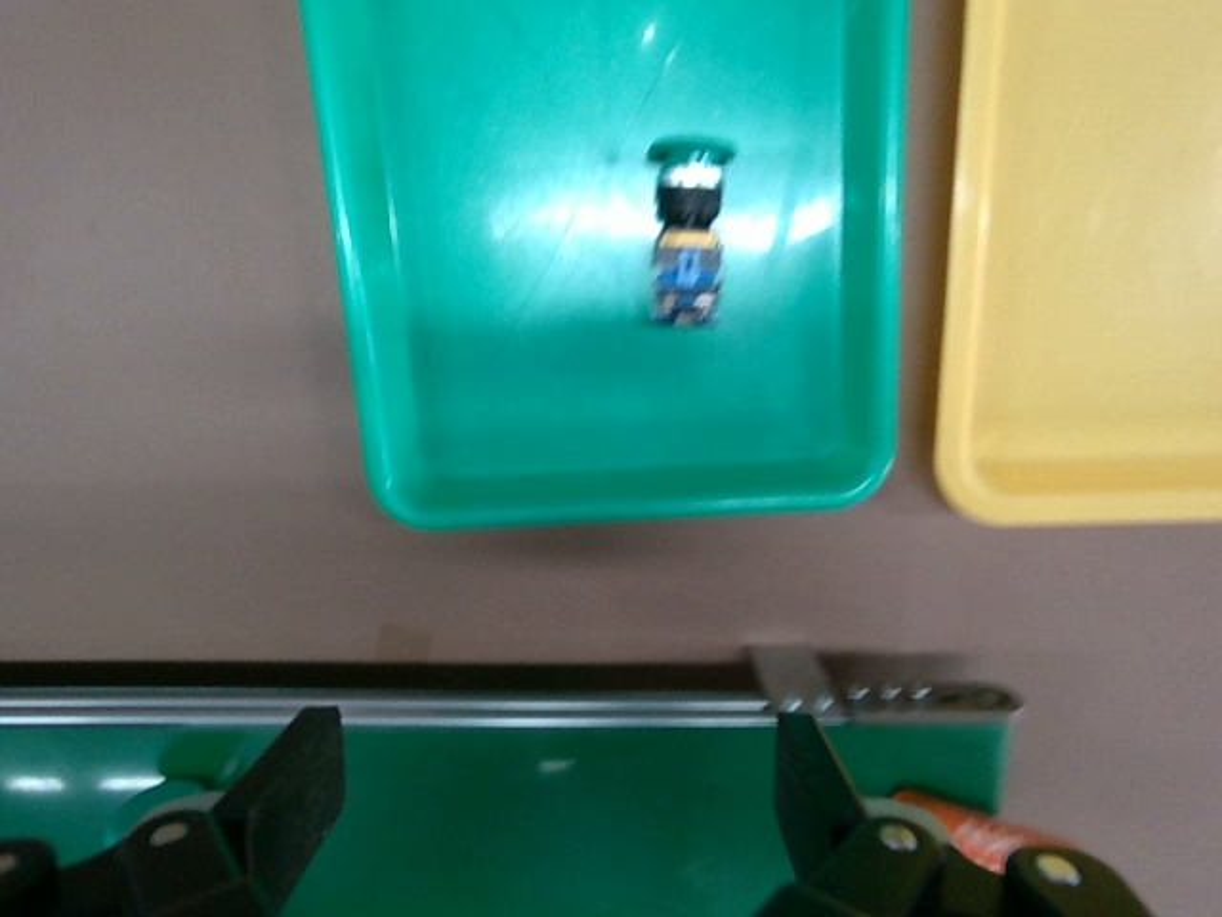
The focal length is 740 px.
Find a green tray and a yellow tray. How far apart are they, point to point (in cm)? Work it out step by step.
Green tray: at (442, 459), depth ≈ 37.5 cm
Yellow tray: at (1089, 459), depth ≈ 37.1 cm
Difference in the image plane ≈ 32.8 cm
Depth difference = 37.5 - 37.1 = 0.4 cm
Total distance = √(difference in the image plane² + depth difference²) = √(32.8² + 0.4²) = 32.8 cm
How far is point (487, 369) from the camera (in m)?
0.364
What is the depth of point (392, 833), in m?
0.350
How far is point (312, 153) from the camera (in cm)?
34.0
